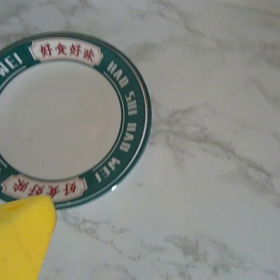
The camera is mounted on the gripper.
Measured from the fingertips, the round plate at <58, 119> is 7.9 in away.
